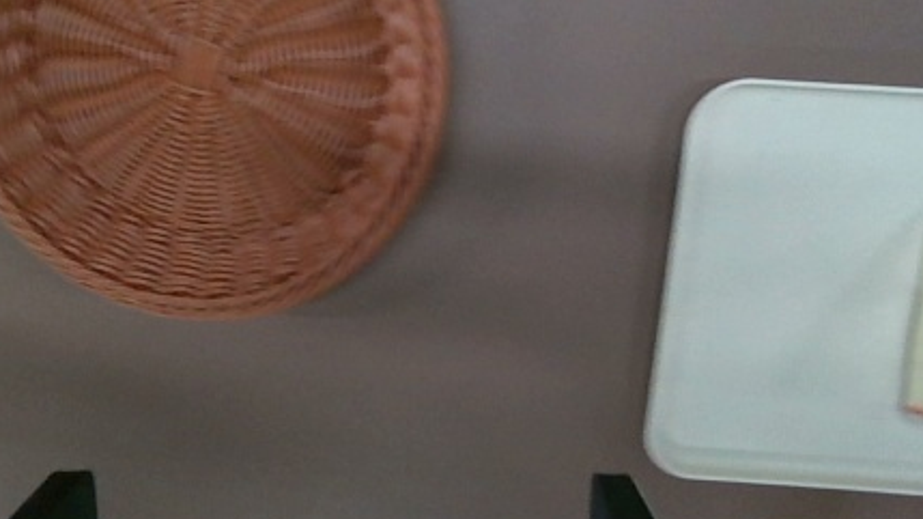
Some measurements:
Operator: distance gripper fingertips→the basket seen at x=192, y=44, in centimetres? Number only.
Robot: 38.7
Operator: Quick sanity check: is the tray seen at x=773, y=289 closer than 91 cm to the end effector tips? Return a boolean.
Robot: true
